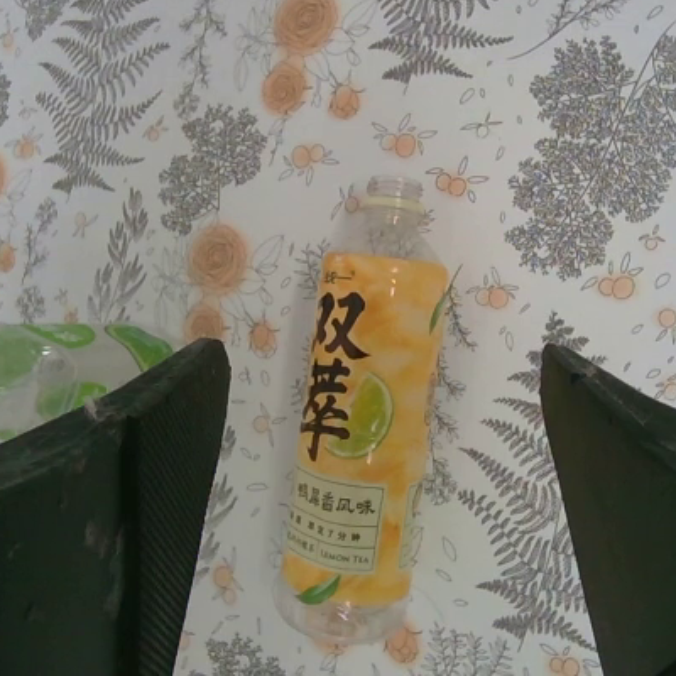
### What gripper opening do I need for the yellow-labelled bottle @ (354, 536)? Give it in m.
My estimate is 0.056 metres.

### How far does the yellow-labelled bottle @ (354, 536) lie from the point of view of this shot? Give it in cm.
Approximately 28.8 centimetres.

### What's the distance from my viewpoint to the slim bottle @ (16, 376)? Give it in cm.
Looks like 27.6 centimetres.

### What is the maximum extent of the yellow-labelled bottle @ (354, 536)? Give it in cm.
Looks like 21.0 centimetres.

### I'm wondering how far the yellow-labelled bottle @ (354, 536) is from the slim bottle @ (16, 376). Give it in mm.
My estimate is 159 millimetres.

